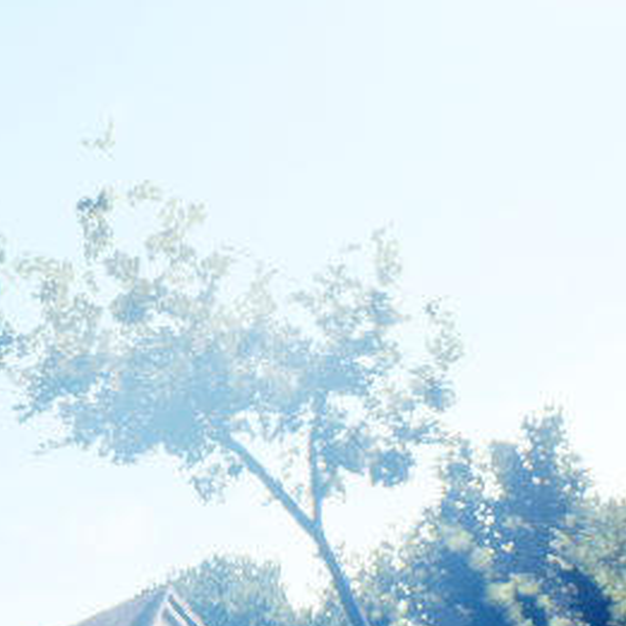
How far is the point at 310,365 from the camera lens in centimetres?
3237

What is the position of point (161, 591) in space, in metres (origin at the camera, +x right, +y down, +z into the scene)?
(-6.88, 12.48, 32.61)

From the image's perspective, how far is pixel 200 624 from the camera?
34.2 meters

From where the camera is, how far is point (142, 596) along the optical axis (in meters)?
33.1

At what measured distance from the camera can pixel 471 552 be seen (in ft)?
143

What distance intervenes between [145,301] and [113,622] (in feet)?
53.4

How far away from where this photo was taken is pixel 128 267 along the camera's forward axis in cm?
2386

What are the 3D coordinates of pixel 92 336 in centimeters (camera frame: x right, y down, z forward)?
(-873, 103, 2886)

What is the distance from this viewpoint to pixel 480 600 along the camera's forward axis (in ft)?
138

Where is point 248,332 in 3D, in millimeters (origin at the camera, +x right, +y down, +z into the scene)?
(-2744, 885, 29779)

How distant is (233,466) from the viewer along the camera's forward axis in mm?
34215

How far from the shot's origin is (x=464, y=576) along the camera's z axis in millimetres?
42066

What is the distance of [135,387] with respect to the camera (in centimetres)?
2629
